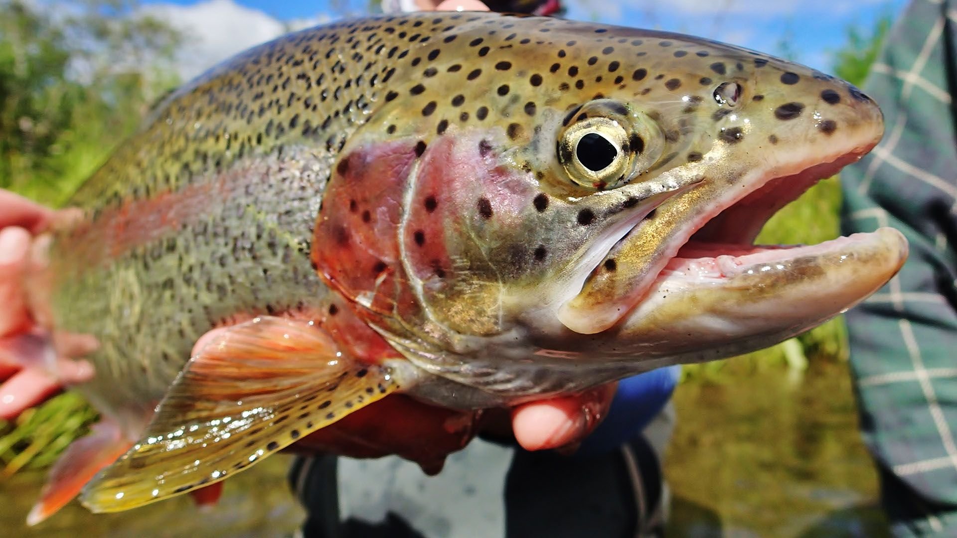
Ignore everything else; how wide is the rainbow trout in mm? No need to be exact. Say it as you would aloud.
one hundred thirty-eight millimetres

